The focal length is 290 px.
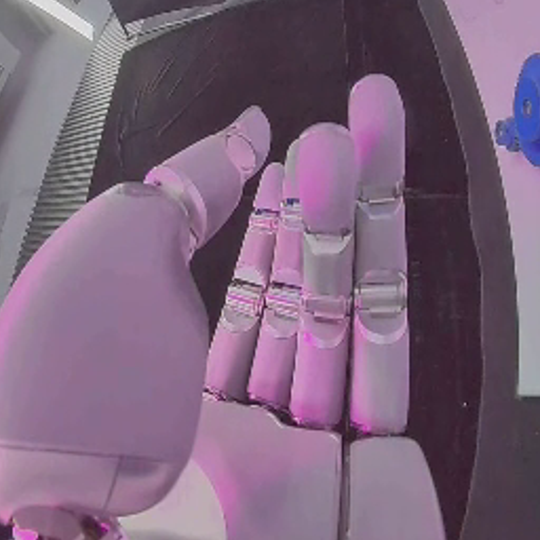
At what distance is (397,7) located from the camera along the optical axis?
816 mm

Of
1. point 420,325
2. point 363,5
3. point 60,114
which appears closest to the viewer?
point 420,325

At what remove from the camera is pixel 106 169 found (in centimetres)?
91.6

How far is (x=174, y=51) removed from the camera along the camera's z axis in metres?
1.000

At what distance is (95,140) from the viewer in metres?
0.983

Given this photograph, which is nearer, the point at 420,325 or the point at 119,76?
the point at 420,325

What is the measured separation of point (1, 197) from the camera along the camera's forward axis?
1.027 m

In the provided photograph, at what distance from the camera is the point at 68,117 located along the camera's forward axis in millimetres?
1084

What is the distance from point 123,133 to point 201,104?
0.341 metres

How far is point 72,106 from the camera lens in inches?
43.36

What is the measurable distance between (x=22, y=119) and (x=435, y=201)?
79.09 inches

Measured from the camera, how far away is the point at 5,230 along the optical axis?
98.2 centimetres

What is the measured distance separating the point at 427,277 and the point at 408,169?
0.223 m

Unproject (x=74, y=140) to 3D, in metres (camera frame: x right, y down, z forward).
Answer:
(-0.866, -0.472, 1.024)

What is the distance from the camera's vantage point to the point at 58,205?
0.944 m

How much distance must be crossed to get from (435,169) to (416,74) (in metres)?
0.258

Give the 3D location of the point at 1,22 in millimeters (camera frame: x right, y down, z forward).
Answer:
(-1546, -1214, 911)

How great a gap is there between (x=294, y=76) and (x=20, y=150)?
147.5 cm

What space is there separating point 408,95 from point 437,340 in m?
0.532

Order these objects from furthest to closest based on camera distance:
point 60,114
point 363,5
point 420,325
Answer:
point 60,114 > point 363,5 > point 420,325

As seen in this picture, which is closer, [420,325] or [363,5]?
[420,325]

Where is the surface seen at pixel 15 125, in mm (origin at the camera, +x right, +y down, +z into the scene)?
(-1466, -680, 1127)

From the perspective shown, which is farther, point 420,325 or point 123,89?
point 123,89
